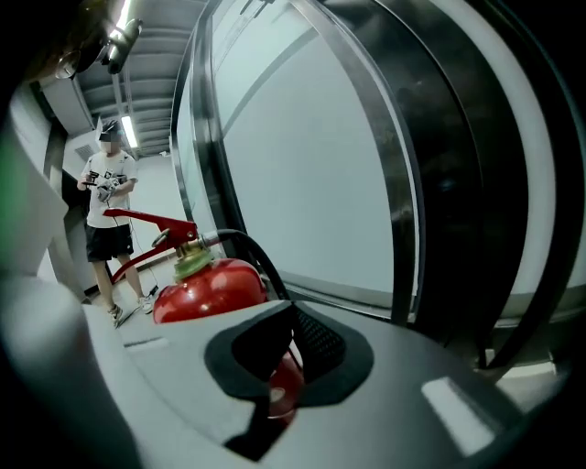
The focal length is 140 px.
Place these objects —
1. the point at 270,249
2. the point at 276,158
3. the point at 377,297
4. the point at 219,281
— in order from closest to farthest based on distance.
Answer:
the point at 219,281
the point at 377,297
the point at 276,158
the point at 270,249

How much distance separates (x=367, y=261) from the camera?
274mm

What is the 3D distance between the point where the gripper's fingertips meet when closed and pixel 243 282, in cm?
5.3

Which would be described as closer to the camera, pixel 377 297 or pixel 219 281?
pixel 219 281

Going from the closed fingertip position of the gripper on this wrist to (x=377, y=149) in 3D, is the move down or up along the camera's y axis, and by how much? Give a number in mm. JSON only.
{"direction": "up", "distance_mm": 143}

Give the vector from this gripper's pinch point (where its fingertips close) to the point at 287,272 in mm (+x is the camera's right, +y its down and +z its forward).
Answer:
(-17, 90, 393)

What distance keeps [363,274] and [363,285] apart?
32 millimetres

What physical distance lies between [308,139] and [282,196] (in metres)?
0.17

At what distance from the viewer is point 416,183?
168 mm

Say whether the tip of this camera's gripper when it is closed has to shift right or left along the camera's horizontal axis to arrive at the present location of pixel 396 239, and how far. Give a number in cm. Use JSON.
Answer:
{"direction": "right", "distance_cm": 12.6}

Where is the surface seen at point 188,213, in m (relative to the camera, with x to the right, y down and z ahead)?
(-1.926, -0.365, 2.166)

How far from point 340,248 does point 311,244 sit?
0.08 metres

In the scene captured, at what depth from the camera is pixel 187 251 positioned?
12.2 centimetres

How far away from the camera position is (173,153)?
2036mm

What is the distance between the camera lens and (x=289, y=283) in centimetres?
51.1

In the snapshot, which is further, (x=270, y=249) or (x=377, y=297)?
(x=270, y=249)

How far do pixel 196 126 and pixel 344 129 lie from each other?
797mm

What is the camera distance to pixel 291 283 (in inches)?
19.88

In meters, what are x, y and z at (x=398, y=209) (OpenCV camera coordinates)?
(0.114, -0.027, 0.128)

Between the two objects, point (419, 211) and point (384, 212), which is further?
point (384, 212)

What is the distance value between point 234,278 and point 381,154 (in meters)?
0.20

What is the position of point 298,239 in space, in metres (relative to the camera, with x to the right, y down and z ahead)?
(0.013, 0.017, 0.402)

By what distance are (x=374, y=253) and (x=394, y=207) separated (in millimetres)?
155

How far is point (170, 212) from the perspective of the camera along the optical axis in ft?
9.90

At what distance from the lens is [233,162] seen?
1.716ft

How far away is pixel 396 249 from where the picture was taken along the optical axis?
0.465 feet

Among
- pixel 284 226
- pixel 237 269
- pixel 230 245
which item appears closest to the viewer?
pixel 237 269
